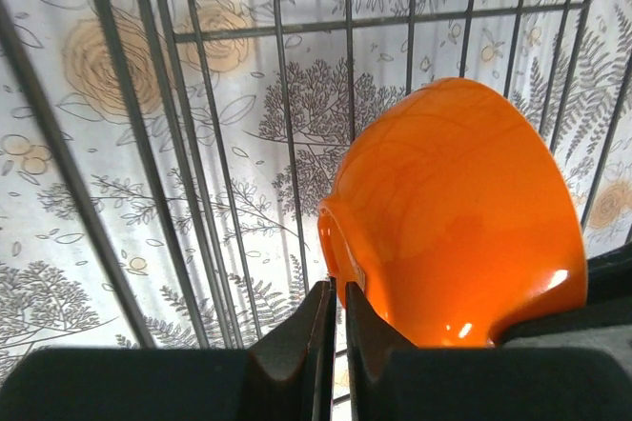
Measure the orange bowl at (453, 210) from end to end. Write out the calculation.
True span ≈ 8.1 cm
Edge pixels: (394, 107), (495, 337)
Span in the image = √((495 - 394)² + (337 - 107)²) = 251 px
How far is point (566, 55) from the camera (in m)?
0.25
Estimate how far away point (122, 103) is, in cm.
17.1
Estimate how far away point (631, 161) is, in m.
0.33
